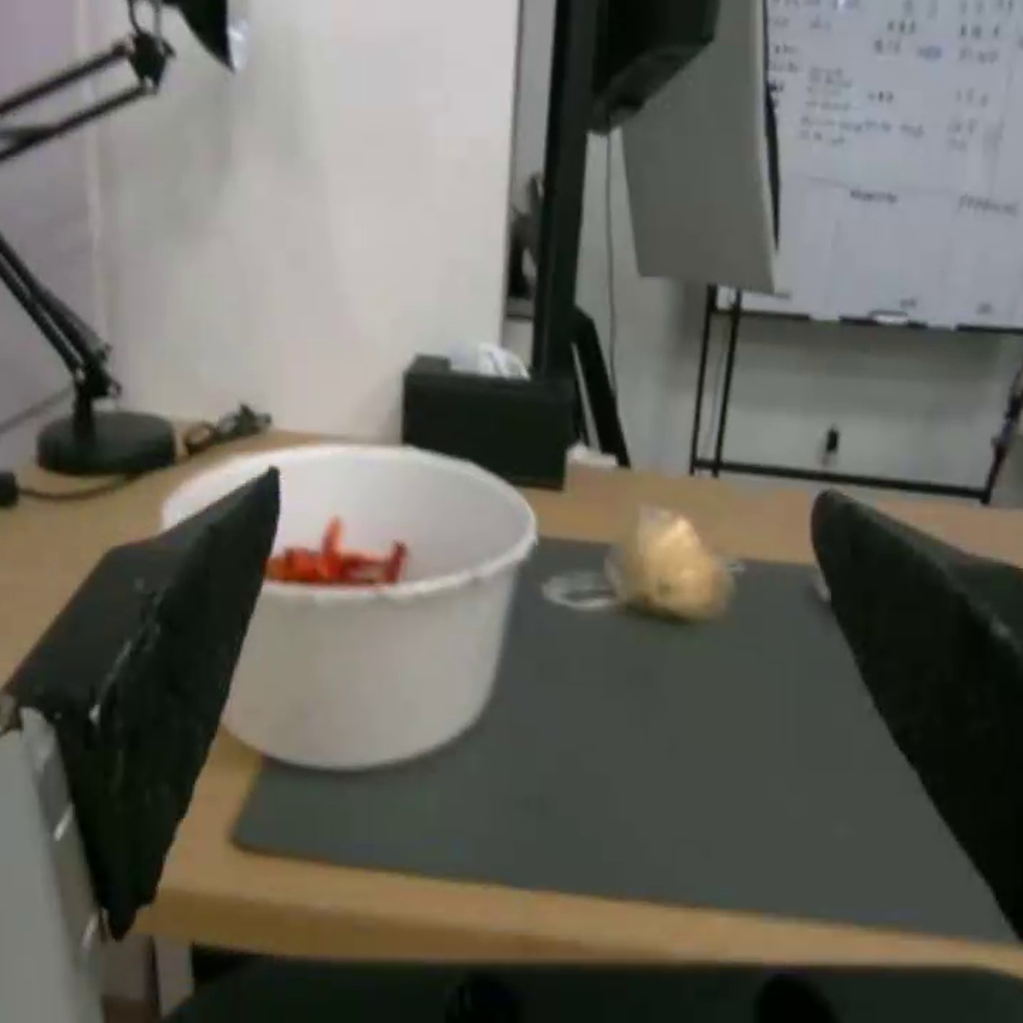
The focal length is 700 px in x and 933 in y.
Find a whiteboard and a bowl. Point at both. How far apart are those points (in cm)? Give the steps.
Whiteboard: at (966, 137), depth ≈ 271.7 cm
Bowl: at (355, 677), depth ≈ 36.2 cm
Offset in the image plane ≈ 228.5 cm
Depth offset = 271.7 - 36.2 = 235.5 cm
Straight-line distance = √(offset in the image plane² + depth offset²) = √(228.5² + 235.5²) = 328.1 cm
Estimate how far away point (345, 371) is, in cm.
92.8
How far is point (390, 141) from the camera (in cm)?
86.3
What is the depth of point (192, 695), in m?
0.096
